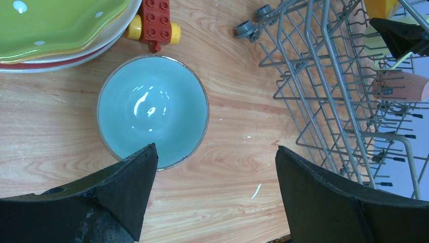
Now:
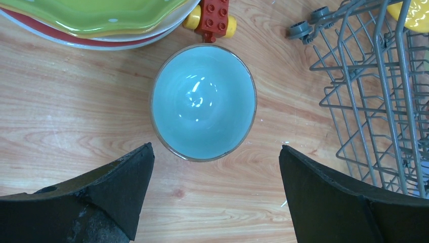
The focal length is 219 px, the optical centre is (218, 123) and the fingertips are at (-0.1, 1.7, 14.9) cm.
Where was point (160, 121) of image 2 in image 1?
[111, 136]
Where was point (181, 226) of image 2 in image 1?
[153, 234]
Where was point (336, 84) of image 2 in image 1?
[286, 77]
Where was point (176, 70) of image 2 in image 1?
[122, 82]
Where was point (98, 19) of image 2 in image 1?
[22, 44]
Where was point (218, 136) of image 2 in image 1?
[175, 142]
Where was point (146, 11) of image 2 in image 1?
[76, 29]
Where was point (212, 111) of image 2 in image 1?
[166, 119]
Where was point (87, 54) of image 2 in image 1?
[23, 77]
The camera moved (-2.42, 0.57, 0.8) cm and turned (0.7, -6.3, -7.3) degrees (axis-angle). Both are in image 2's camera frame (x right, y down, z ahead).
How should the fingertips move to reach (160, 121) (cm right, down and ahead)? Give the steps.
Same point in image 1: (111, 136)
Lens distortion: small
With the camera's turn undone = (111, 136) rotated by (-0.7, 6.3, 7.3) degrees = (138, 126)
Disparity in x = 138 - 160 = -22 px
Pixels from centre = 138 - 218 = -80 px
Depth = (focal length * move right - pixels from centre * move ahead) / disparity = (219 * (-2.42) - (-80) * 0.8) / (-22) = (-529.98 - (-64)) / (-22) = -465.98 / (-22) = 21.2 cm
Right of the camera = (x - centre x) * depth / focal length = (160 - 218) * 21.2 / 219 = -5.6 cm
Down from the camera = (y - centre y) * depth / focal length = (121 - 123) * 21.2 / 219 = -0.2 cm
Offset = (right, down, depth) - fingertips = (-5.6, -0.2, 21.2) - (-0.1, 1.7, 14.9) = (-5.5, -1.9, 6.3) cm
If I closed now, would that point be between the fingertips? no
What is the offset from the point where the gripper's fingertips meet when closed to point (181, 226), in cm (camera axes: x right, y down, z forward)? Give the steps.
Same point in image 1: (153, 234)
Lens distortion: small
With the camera's turn undone = (153, 234) rotated by (-0.7, 6.3, 7.3) degrees = (165, 227)
Disparity in x = 165 - 181 = -16 px
Pixels from centre = 165 - 218 = -53 px
Depth = (focal length * move right - pixels from centre * move ahead) / disparity = (219 * (-2.42) - (-53) * 0.8) / (-16) = (-529.98 - (-42.4)) / (-16) = -487.58 / (-16) = 30.5 cm
Right of the camera = (x - centre x) * depth / focal length = (181 - 218) * 30.5 / 219 = -5.2 cm
Down from the camera = (y - centre y) * depth / focal length = (226 - 123) * 30.5 / 219 = 14.3 cm
Offset = (right, down, depth) - fingertips = (-5.2, 14.3, 30.5) - (-0.1, 1.7, 14.9) = (-5.1, 12.6, 15.6) cm
If I closed now, would that point be between the fingertips? no
